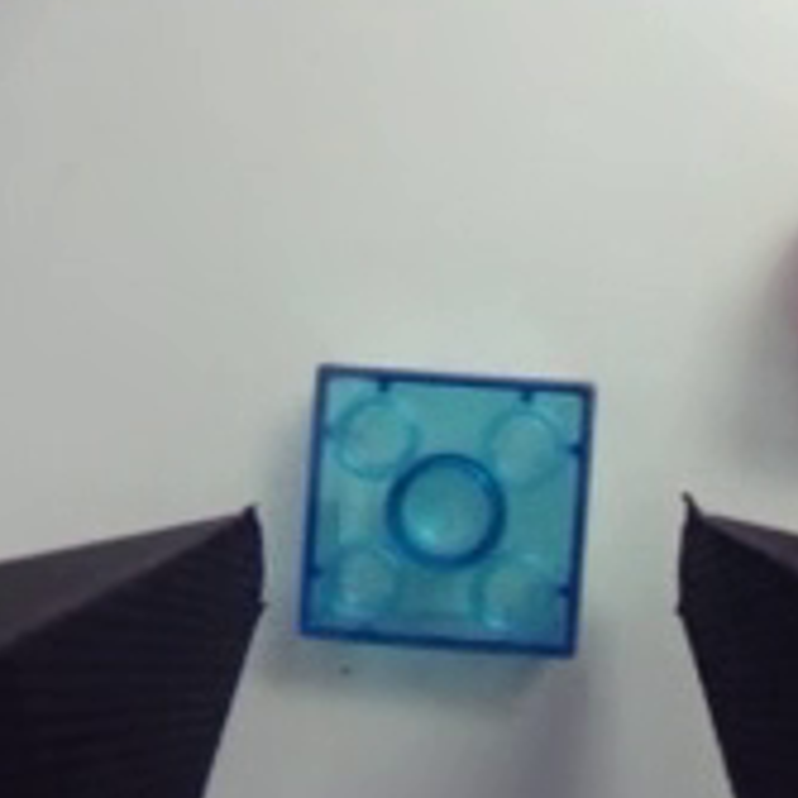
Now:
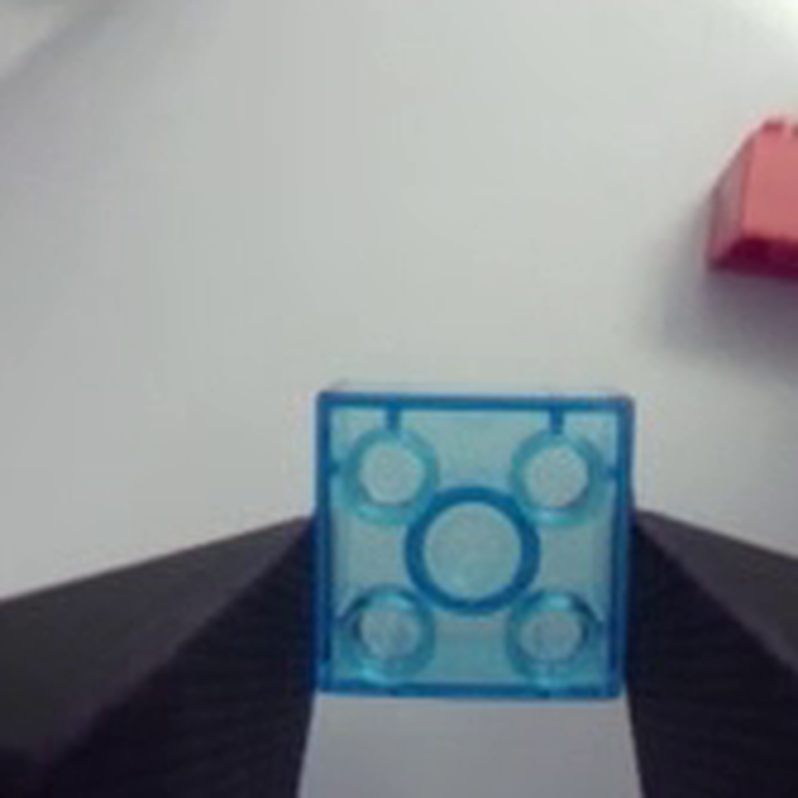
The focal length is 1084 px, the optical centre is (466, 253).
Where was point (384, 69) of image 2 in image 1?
[325, 26]
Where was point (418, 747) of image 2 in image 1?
out of view
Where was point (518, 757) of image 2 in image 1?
out of view
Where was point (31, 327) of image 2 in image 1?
out of view
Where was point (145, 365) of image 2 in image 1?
out of view
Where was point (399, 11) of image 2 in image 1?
out of view
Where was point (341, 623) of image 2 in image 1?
on the gripper
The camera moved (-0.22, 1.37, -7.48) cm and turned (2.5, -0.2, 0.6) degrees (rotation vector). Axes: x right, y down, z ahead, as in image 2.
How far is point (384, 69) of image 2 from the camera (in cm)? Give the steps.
Same point in image 1: (325, 26)
Lens distortion: small
Without the rotation = (325, 26) rotated by (-2.5, 0.2, -0.6) degrees = (328, 76)
Disparity in x = 328 - 384 = -56 px
Pixels from centre = 328 - 466 = -138 px
Depth = (focal length × move right - pixels from centre × move ahead) / disparity = (1084 × (-0.22) - (-138) × (-7.48)) / (-56) = (-238.48 - 1032.24) / (-56) = -1270.72 / (-56) = 22.7 cm
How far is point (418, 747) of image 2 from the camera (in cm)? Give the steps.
Same point in image 1: out of view, so can't triangulate
Depth by eye ≈ 19.5 cm
